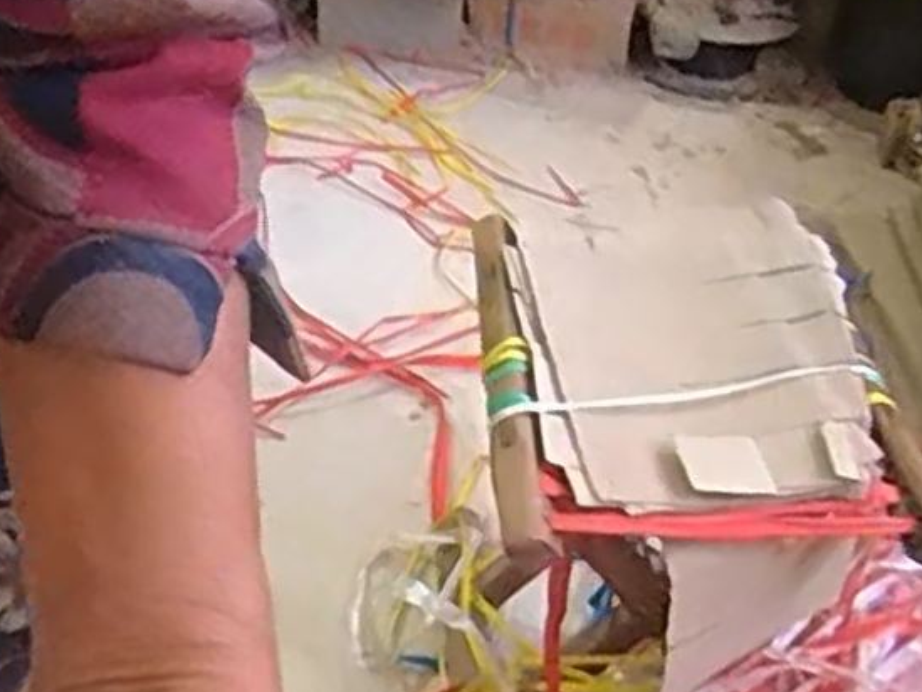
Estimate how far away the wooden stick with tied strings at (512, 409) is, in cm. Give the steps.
Edges: (487, 215), (528, 560)
Actual size ≈ 21.1 cm
Size in pixels = √((528 − 487)² + (560 − 215)²) = 347 px
Focal length ≈ 1150 px
Depth = focal length × actual size / size in pixels = 1150 × 21.1 / 347 = 69.9 cm
